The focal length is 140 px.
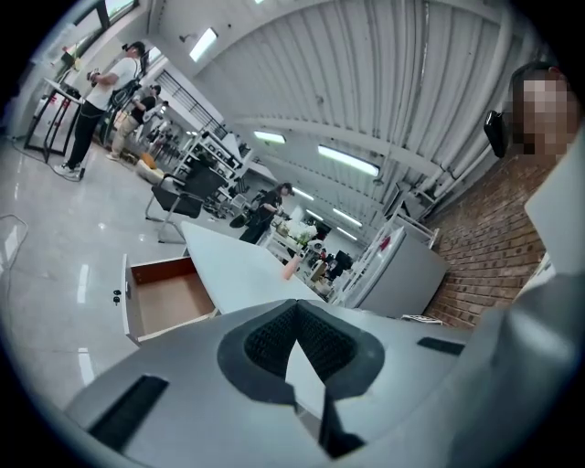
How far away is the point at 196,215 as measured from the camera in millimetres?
1487

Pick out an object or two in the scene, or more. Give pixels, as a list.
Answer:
- wooden drawer (168,297)

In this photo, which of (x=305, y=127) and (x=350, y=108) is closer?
(x=350, y=108)

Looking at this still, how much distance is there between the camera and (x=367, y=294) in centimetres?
98.8

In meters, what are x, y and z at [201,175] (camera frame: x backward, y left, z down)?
(-1.595, 1.267, -0.750)

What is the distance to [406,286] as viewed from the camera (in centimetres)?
89.4

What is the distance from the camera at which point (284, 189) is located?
2315 millimetres

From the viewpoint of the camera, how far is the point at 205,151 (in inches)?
137.65

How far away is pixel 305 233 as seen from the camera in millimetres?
655

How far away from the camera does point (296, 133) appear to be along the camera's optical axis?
2.96 m

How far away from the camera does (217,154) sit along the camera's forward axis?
3750 mm

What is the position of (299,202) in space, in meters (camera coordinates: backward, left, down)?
(-5.327, -0.155, -1.129)

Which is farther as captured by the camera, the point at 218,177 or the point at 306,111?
the point at 306,111

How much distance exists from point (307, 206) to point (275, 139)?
2.81 metres

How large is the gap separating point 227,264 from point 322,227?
16.633 feet

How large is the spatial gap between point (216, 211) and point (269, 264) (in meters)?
3.70

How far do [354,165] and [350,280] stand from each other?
2.05m

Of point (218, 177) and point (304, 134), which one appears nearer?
point (218, 177)
